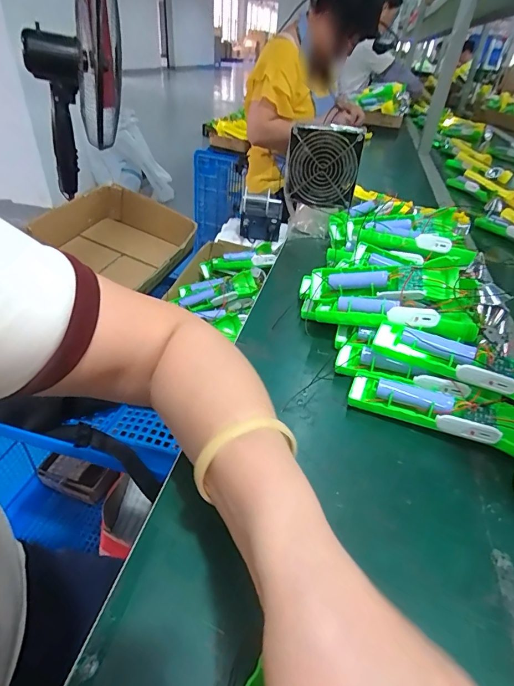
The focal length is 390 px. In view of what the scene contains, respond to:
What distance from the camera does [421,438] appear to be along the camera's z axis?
36.3cm

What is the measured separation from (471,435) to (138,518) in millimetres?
746

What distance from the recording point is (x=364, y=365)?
0.412 m

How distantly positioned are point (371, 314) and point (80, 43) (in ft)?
3.809

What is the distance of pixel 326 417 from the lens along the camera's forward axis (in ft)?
1.263

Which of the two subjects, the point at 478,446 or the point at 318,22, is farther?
the point at 318,22

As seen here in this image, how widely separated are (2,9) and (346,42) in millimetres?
1001

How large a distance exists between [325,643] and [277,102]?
1.598 meters

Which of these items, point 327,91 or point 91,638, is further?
point 327,91

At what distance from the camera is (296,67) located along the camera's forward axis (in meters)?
1.318

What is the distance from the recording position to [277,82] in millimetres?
1361

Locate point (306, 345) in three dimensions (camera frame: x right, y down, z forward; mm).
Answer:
(59, 3, 467)

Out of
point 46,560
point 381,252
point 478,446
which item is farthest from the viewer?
point 381,252

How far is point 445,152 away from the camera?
1.584 metres

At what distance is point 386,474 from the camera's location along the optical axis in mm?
346

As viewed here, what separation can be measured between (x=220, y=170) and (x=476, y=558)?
222.2cm

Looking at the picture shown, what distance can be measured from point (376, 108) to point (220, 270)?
4.878ft

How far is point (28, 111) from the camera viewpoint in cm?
110.8

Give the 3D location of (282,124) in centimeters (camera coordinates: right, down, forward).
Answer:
(9.1, -78.5, 140.4)

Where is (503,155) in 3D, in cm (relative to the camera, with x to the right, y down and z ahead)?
(97.6, -74.1, 154.5)

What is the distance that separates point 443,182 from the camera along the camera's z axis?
3.851ft

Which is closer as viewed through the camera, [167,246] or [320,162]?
[320,162]

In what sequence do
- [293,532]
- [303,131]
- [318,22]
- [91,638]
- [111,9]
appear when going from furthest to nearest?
[318,22] → [111,9] → [303,131] → [91,638] → [293,532]
